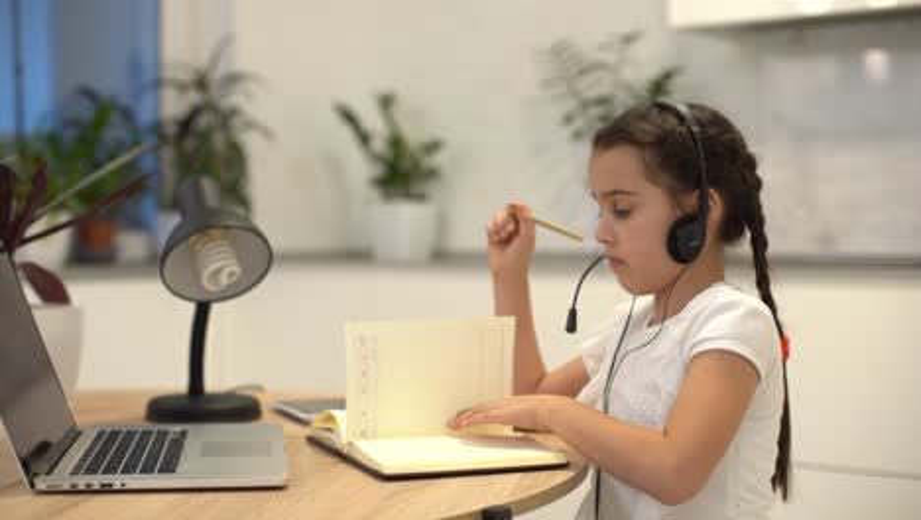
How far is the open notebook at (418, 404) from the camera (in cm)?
146.9
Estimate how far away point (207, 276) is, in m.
1.687
